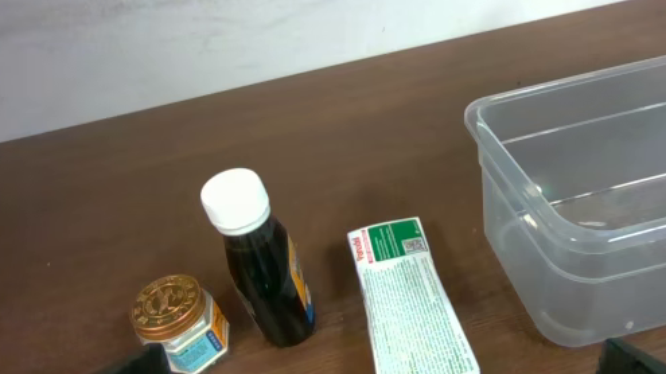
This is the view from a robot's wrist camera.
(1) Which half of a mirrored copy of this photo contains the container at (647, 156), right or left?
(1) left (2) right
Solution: 1
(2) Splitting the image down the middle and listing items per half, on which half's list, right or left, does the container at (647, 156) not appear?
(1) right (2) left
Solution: 2
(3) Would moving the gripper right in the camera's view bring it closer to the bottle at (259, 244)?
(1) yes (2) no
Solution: 2
